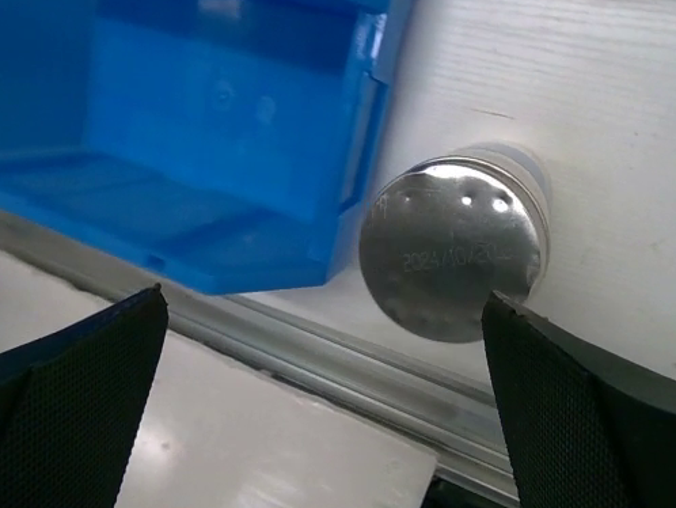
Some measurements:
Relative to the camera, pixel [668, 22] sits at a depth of 24.7 cm.
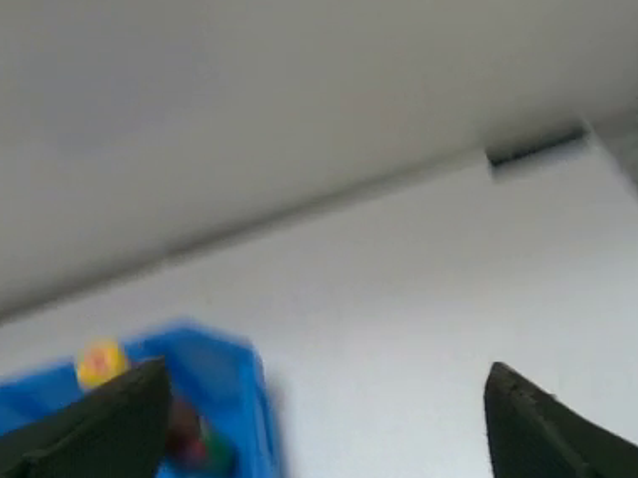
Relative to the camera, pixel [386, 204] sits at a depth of 69.9 cm.
